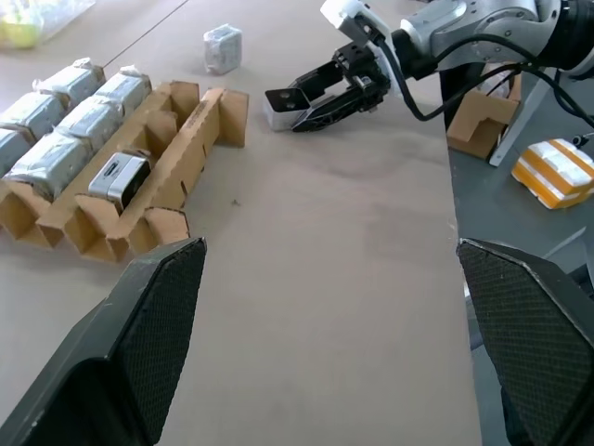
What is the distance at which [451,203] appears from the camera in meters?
0.302

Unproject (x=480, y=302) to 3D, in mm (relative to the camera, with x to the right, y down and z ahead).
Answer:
(46, 19, 91)

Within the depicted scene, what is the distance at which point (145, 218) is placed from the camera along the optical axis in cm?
22.7

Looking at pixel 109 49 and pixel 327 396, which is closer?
pixel 327 396

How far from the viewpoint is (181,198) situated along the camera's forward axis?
0.274m

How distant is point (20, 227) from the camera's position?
0.236 m

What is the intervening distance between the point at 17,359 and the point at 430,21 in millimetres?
390

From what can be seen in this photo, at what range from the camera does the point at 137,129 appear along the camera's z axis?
28.1 cm

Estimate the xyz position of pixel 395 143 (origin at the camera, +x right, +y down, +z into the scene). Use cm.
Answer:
(9.6, -8.0, 35.3)

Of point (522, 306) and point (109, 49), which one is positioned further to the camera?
point (109, 49)

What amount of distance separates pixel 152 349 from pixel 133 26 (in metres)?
0.522

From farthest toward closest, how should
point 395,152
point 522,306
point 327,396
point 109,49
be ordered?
1. point 109,49
2. point 395,152
3. point 327,396
4. point 522,306

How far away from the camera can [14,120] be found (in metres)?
0.255

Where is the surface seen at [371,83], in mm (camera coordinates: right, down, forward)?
(68, -129, 327)

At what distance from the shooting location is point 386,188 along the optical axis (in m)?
0.311

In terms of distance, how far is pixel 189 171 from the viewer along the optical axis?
0.282 meters

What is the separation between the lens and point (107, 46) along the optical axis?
0.427 m

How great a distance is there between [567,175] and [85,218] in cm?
159.9

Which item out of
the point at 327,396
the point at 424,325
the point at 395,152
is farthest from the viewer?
the point at 395,152

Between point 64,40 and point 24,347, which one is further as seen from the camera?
point 64,40

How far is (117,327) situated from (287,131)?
31.5cm

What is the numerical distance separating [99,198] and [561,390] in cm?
23.4
